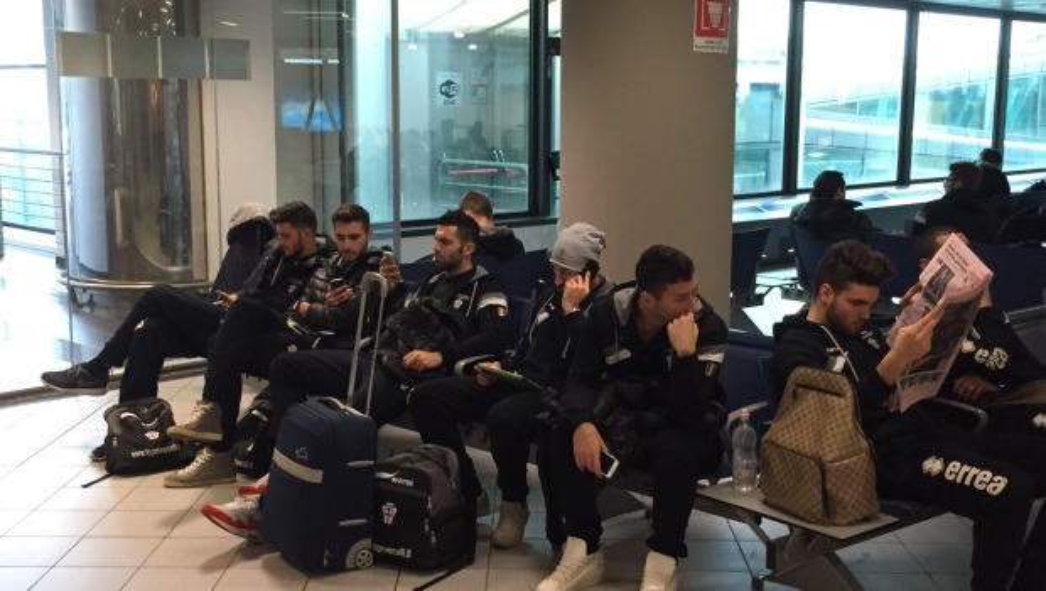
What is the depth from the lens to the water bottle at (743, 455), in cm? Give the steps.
Opposite edges: (743, 408), (746, 492)
Actual span across the view ≈ 27.1 cm
Span in the image = √((746 − 743)² + (492 − 408)²) = 84 px
Focal length ≈ 1230 px
Depth = focal length × actual span / span in the image = 1230 × 27.1 / 84 = 396.8 cm
